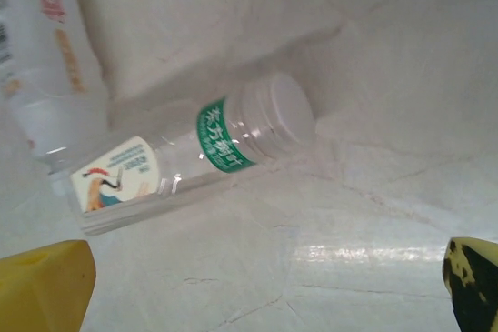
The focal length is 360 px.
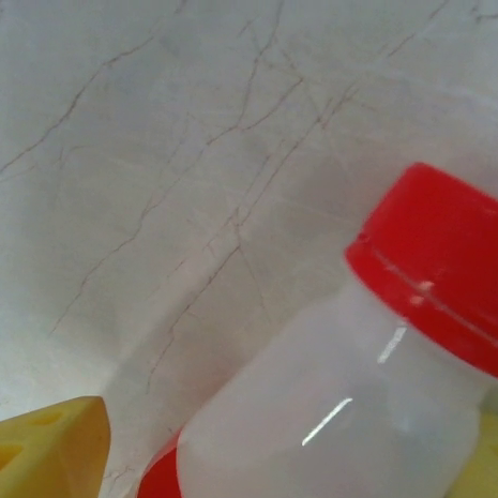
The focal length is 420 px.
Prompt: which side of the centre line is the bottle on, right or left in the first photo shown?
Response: Left.

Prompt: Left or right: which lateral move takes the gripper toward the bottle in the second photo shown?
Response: Right.

